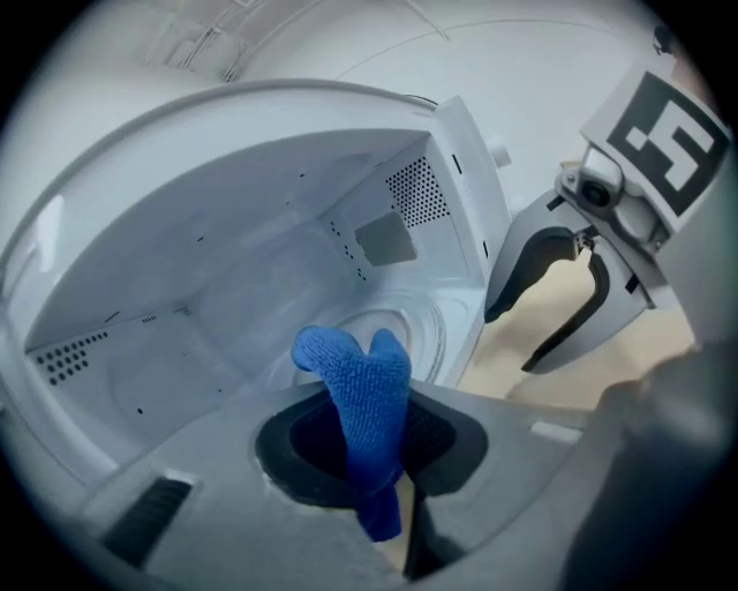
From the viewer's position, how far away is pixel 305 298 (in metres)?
0.336

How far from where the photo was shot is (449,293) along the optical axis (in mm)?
218

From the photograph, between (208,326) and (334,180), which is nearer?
(334,180)

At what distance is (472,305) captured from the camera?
0.597ft

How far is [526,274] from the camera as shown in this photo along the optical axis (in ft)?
0.376

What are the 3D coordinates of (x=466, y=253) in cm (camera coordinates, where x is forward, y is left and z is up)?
(18.0, -11.0, 4.4)

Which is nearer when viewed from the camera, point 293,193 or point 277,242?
point 293,193

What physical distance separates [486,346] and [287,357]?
0.296 m

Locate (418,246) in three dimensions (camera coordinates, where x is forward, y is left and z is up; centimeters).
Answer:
(22.0, -6.4, 6.0)

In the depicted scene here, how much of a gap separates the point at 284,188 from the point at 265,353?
271 millimetres

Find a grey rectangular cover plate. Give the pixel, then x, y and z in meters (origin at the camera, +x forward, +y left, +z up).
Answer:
(385, 239), at (0.251, -0.024, 0.079)

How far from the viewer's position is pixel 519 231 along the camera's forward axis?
0.106m

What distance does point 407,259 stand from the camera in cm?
24.5

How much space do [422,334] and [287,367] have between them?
20.9cm

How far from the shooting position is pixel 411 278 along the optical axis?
0.863 feet

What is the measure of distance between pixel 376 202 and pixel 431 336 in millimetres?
183

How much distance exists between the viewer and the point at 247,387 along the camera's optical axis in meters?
0.219

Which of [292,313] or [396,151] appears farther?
[292,313]
